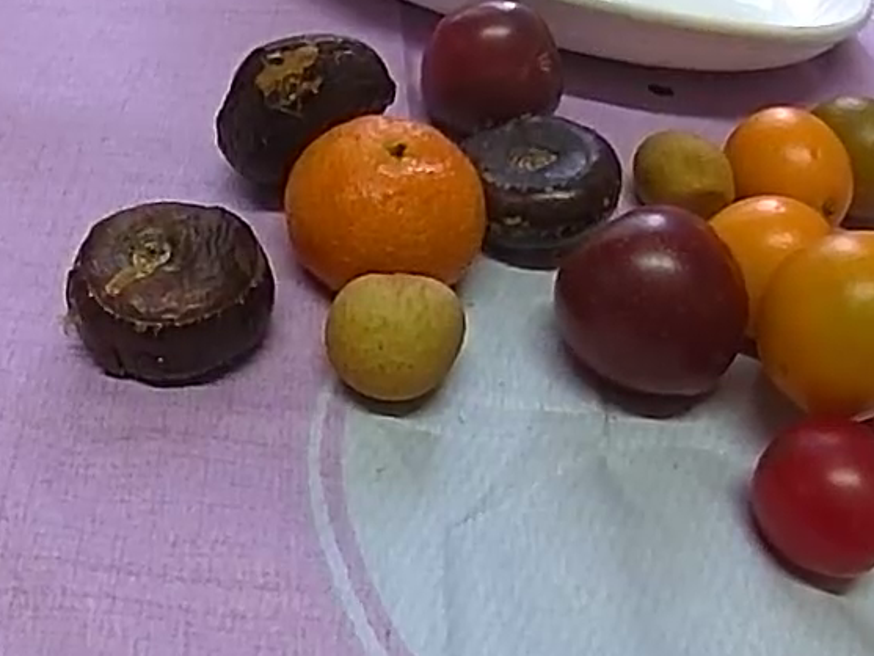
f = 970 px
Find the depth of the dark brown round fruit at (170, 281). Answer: From the lens, the dark brown round fruit at (170, 281) is about 18.5 cm away.
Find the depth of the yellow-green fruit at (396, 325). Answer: From the lens, the yellow-green fruit at (396, 325) is about 18.2 cm away.
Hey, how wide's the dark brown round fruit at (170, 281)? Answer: In reality, the dark brown round fruit at (170, 281) is 4.1 cm wide.
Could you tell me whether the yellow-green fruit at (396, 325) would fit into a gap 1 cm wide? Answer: no
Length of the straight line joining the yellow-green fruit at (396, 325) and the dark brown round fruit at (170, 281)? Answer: Straight-line distance, the yellow-green fruit at (396, 325) to the dark brown round fruit at (170, 281): 4.5 cm.
